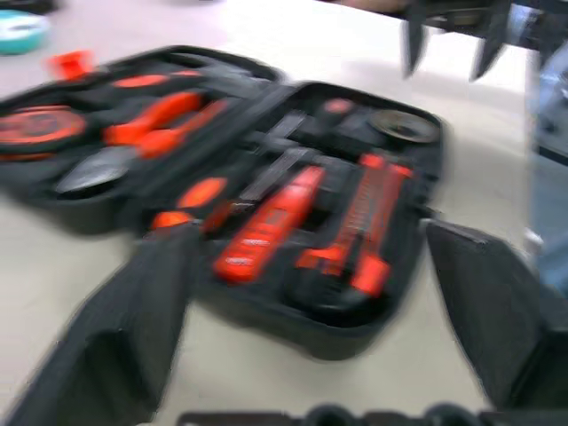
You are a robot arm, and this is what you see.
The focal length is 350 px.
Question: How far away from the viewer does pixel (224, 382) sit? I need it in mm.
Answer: 140 millimeters

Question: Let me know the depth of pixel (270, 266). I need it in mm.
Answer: 169 millimeters

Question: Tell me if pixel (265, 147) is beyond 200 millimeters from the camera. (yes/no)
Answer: Yes

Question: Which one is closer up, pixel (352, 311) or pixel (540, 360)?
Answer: Pixel (540, 360)

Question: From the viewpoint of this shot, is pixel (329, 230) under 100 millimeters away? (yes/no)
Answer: No

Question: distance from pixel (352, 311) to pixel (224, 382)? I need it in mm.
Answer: 62 millimeters

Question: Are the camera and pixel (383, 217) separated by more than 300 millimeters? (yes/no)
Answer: No

